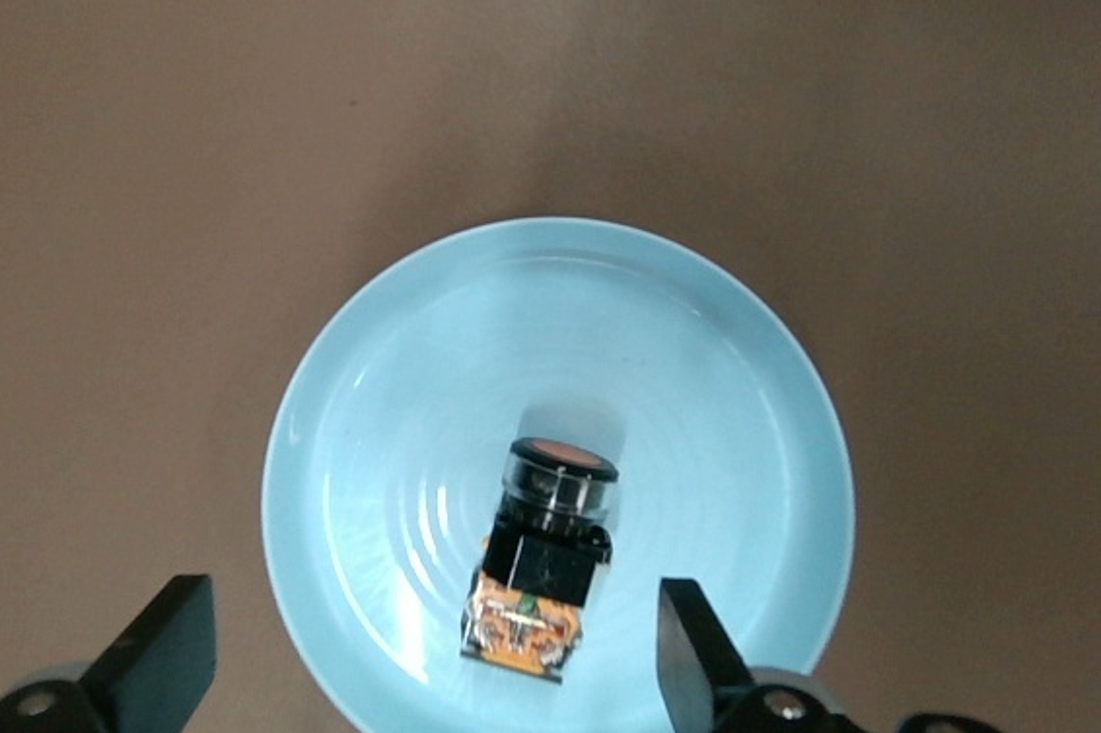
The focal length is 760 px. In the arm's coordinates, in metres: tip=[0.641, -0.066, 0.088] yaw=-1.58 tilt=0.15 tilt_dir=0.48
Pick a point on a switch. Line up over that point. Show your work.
Switch: at (539, 543)
Where the gripper would land: (473, 534)
Gap right in the picture ≈ 0.022 m
Gap up in the picture ≈ 0.003 m
Picture right, in the arm's axes = (cos(yaw), sin(yaw)) = (cos(-1.58), sin(-1.58)) = (-0.009, -1.000)
Picture up, in the arm's axes = (-sin(yaw), cos(yaw)) = (1.000, -0.009)
Move = gap right × picture right + gap up × picture up = 0.022 × (-0.009, -1.000) + 0.003 × (1.000, -0.009) = (0.003, -0.022) m
Target = tip + move = (0.641, -0.066) + (0.003, -0.022) = (0.644, -0.088) m
Length of the move = √(0.003² + (-0.022)²) = 0.022 m
Already lined up (within 0.02 m)? 0.022 ≥ 0.02, so no
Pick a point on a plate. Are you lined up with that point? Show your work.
Plate: at (360, 444)
Where the gripper would land: (473, 534)
Gap right in the picture ≈ -0.036 m
Gap up in the picture ≈ 0.031 m
Picture right, in the arm's axes = (cos(yaw), sin(yaw)) = (cos(-1.58), sin(-1.58)) = (-0.009, -1.000)
Picture up, in the arm's axes = (-sin(yaw), cos(yaw)) = (1.000, -0.009)
Move = gap right × picture right + gap up × picture up = -0.036 × (-0.009, -1.000) + 0.031 × (1.000, -0.009) = (0.031, 0.036) m
Target = tip + move = (0.641, -0.066) + (0.031, 0.036) = (0.672, -0.030) m
Length of the move = √(0.031² + 0.036²) = 0.048 m
Lined up (within 0.02 m)? 0.048 ≥ 0.02, so no
